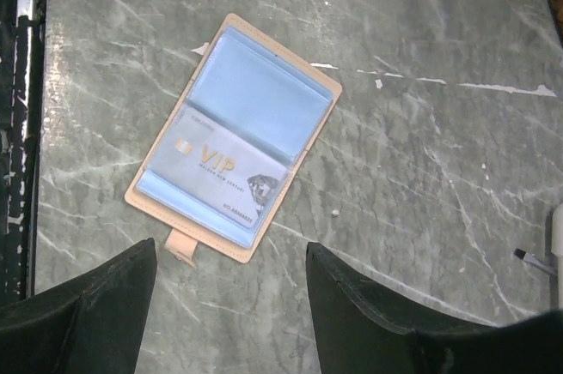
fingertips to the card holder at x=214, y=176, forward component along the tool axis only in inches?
4.4 inches

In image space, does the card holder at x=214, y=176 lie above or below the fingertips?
above

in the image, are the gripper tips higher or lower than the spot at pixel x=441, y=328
higher

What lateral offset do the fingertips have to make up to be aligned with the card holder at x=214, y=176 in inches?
0.6 inches to the left

